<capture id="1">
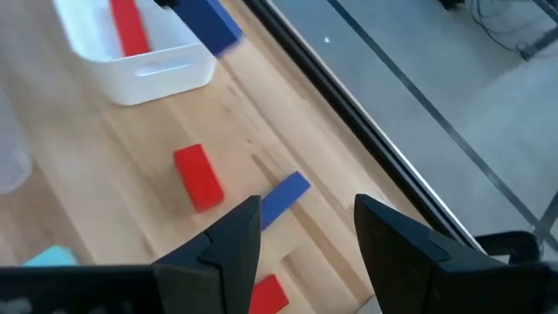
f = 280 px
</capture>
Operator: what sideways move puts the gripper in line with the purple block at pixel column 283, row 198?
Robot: left by 1.2 centimetres
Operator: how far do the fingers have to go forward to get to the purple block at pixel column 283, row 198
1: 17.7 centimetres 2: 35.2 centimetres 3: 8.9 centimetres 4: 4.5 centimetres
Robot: 1
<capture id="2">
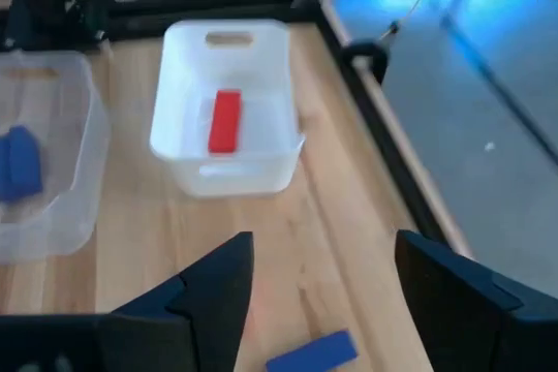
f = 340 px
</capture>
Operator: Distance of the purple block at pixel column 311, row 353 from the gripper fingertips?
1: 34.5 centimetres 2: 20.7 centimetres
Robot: 2
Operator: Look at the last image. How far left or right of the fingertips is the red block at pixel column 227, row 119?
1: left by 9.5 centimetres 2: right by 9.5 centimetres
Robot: 1
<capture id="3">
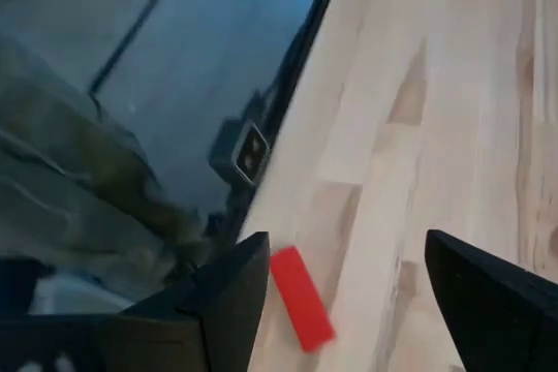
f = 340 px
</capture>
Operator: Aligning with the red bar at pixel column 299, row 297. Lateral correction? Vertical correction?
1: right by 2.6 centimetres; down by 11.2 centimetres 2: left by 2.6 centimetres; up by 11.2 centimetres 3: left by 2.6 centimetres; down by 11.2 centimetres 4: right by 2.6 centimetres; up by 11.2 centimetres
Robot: 3
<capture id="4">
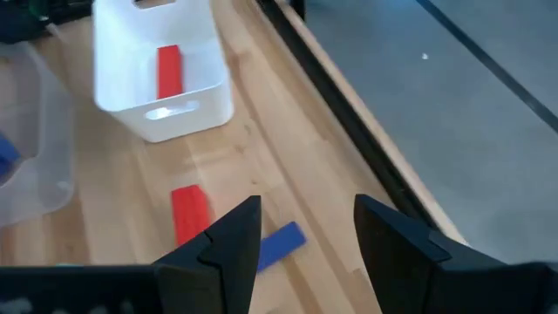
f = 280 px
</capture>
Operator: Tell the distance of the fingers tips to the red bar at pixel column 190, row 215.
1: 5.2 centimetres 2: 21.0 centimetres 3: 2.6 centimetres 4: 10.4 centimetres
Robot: 2
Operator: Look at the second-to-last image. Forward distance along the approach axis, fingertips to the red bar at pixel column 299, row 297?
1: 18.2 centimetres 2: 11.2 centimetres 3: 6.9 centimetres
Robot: 2
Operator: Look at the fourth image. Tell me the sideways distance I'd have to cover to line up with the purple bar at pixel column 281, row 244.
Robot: left by 1.5 centimetres
